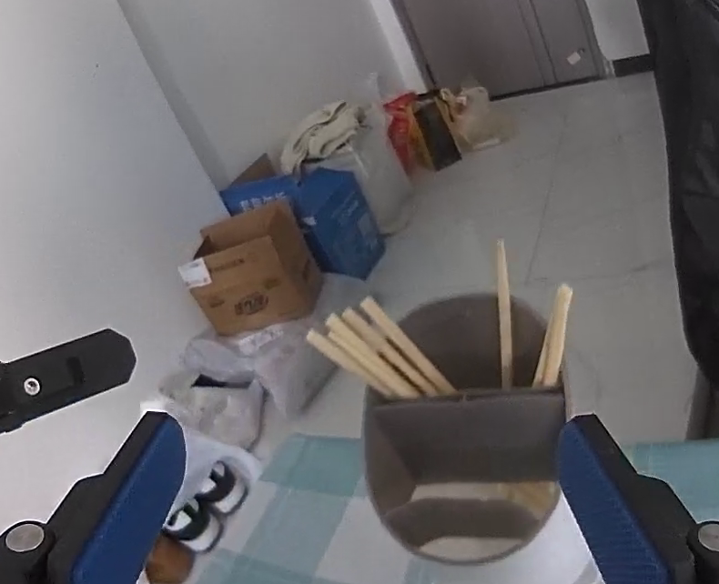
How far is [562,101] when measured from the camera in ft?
6.851

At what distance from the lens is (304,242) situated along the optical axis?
141.3 centimetres

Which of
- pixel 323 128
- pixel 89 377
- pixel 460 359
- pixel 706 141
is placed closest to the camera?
pixel 89 377

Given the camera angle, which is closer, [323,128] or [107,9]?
[107,9]

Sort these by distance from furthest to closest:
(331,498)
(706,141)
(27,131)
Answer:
(27,131) > (331,498) > (706,141)

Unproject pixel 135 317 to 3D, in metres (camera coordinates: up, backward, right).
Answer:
(-0.063, -1.211, -0.512)

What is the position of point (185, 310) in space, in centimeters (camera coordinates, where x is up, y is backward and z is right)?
(-4.8, -133.2, -42.8)

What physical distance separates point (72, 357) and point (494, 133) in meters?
2.017

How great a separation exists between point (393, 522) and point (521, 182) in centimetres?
154.7

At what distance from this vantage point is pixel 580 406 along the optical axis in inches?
35.81

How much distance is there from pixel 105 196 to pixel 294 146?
590 mm

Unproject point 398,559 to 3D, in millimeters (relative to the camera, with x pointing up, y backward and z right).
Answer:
(-188, -361, 26)

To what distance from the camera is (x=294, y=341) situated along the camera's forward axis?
1221mm

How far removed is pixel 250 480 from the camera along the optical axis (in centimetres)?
105.0

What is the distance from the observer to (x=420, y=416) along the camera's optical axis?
0.935 feet

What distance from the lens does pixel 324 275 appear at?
55.33 inches

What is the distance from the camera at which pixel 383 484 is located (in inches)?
11.13

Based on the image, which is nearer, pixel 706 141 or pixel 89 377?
pixel 89 377

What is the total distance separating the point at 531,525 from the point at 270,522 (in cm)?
26.6

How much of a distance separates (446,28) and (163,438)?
8.463 ft

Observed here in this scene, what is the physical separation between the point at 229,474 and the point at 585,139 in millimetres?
1509

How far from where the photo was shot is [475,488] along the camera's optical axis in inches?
11.62

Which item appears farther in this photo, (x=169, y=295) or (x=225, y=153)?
(x=225, y=153)
